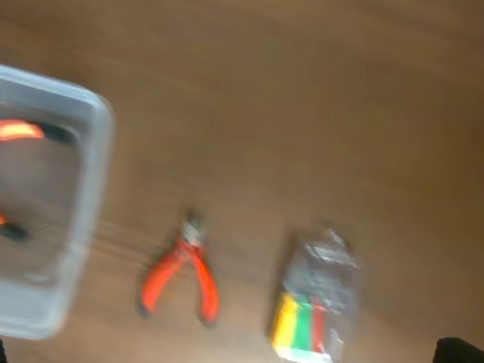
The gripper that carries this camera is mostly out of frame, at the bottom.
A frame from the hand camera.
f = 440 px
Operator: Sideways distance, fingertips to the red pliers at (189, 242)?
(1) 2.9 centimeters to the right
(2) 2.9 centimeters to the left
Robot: (2)
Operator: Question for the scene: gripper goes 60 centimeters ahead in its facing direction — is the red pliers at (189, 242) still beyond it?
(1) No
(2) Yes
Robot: (1)
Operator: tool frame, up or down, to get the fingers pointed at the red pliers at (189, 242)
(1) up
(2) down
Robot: (2)
